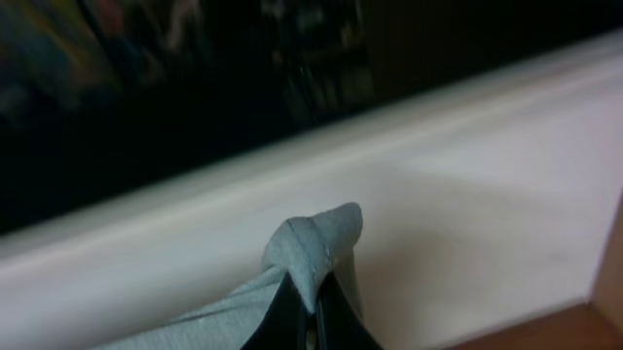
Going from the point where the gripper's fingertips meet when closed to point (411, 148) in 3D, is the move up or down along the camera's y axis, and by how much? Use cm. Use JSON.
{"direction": "up", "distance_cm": 5.9}

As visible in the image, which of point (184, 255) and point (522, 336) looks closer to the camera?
point (184, 255)

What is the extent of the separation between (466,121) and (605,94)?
13.9 cm

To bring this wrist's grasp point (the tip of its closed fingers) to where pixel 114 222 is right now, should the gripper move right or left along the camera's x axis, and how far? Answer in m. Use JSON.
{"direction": "left", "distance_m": 0.184}

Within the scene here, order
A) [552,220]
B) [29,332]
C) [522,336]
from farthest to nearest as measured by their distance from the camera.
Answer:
[522,336]
[552,220]
[29,332]

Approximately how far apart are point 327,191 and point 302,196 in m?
0.03

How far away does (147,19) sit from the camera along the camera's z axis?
0.46 meters

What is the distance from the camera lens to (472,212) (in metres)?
0.35

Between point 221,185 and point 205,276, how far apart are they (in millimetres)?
105

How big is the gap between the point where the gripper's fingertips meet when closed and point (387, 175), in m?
0.23

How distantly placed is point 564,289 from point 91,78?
78.0 centimetres

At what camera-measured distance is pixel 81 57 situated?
48.1cm

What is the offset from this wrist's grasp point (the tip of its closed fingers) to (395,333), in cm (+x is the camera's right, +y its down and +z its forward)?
(12.2, 19.0, 34.4)

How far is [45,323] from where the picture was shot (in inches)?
12.77

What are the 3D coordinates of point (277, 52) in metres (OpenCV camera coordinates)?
(-0.042, -0.168, 0.436)

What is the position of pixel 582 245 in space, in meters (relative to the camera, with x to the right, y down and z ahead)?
(0.355, 0.093, 0.405)

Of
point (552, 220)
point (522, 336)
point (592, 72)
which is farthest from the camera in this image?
point (522, 336)

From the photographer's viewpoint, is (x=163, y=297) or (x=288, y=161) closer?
(x=288, y=161)

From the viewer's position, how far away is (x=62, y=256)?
0.29 meters

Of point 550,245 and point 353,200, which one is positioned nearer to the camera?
point 353,200

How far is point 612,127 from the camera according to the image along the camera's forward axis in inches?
12.52

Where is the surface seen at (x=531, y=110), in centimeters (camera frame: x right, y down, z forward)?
(21.0, -6.0, 29.5)

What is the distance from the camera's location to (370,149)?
0.959ft

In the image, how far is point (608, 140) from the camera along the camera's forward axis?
325 millimetres

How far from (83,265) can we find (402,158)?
32.3 centimetres

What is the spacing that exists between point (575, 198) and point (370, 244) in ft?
0.81

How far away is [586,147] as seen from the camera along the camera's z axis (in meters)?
0.33
